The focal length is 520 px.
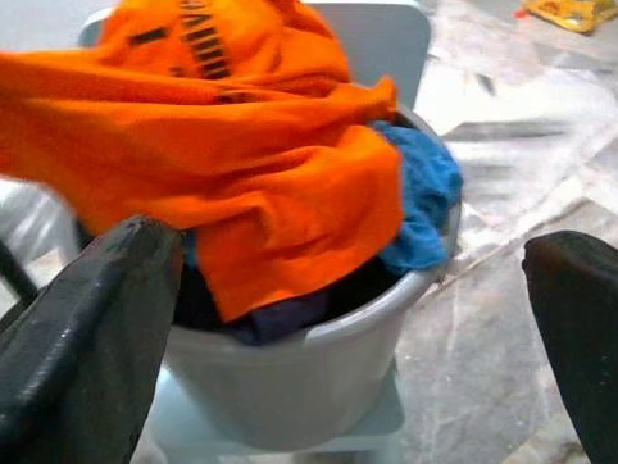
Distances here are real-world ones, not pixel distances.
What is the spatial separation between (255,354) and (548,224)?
96.2 cm

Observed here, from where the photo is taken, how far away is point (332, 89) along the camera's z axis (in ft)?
1.217

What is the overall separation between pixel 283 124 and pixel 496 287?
31.60 inches

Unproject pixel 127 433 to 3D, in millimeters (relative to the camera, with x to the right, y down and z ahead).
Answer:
(-27, 30, 77)

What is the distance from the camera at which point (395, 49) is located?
0.529m

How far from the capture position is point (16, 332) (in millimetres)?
63

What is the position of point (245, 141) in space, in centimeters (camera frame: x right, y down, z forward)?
(-3.7, -5.2, 30.3)

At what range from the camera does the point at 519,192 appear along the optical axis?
1164 mm

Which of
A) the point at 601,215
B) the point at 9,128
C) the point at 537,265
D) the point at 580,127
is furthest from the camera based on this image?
the point at 580,127

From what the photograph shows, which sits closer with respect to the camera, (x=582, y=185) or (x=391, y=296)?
(x=391, y=296)

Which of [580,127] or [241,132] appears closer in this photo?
[241,132]

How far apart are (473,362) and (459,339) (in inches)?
1.87

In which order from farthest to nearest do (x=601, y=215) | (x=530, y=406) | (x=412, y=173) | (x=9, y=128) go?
(x=601, y=215) > (x=530, y=406) > (x=412, y=173) > (x=9, y=128)

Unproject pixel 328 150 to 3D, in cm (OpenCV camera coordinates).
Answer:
(1.2, -4.8, 31.1)

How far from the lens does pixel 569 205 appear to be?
3.712ft

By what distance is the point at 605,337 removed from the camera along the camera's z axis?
0.250 feet

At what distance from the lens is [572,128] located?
1306 millimetres

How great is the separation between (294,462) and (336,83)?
63.3 centimetres

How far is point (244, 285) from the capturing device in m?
0.301

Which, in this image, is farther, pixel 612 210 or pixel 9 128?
pixel 612 210

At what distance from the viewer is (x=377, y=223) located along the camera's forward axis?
1.032 ft

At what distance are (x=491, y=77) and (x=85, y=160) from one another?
140.1cm

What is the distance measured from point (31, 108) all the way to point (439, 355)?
0.787m
